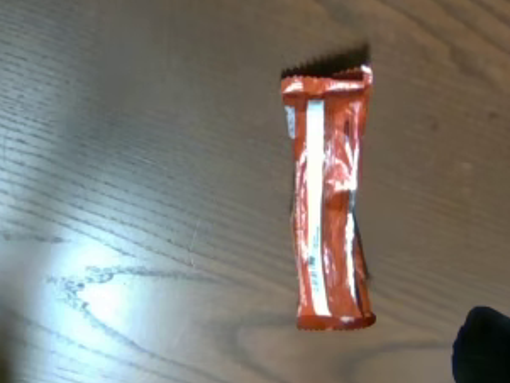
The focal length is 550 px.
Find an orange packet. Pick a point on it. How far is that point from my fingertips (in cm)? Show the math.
Where the fingertips would meet: pixel (184, 338), depth: about 9.5 cm
Orange packet: pixel (327, 85), depth: about 31.4 cm
Forward = object depth - fingertip depth = 31.4 - 9.5 = 21.9 cm
Right of the fingertips: about 7.9 cm
Down from the fingertips: about -6.7 cm
Straight-line distance = sqrt(forward^2 + right^2 + down^2) = sqrt(21.9^2 + 7.9^2 + (-6.7)^2) = 24.2 cm
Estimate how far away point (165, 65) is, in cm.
31.5
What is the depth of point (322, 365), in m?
0.404
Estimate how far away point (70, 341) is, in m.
0.373
